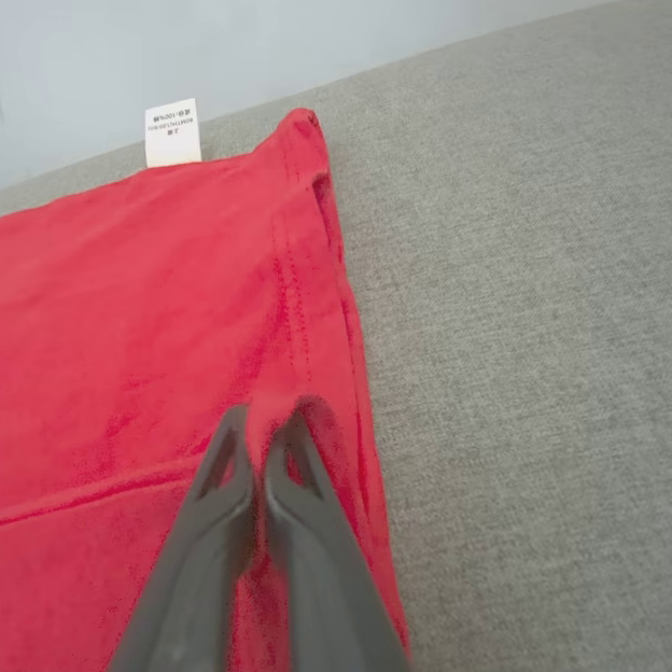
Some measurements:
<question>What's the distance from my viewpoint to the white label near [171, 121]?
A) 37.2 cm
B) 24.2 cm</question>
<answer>B</answer>
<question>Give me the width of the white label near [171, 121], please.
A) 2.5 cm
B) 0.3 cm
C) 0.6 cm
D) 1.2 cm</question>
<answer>A</answer>
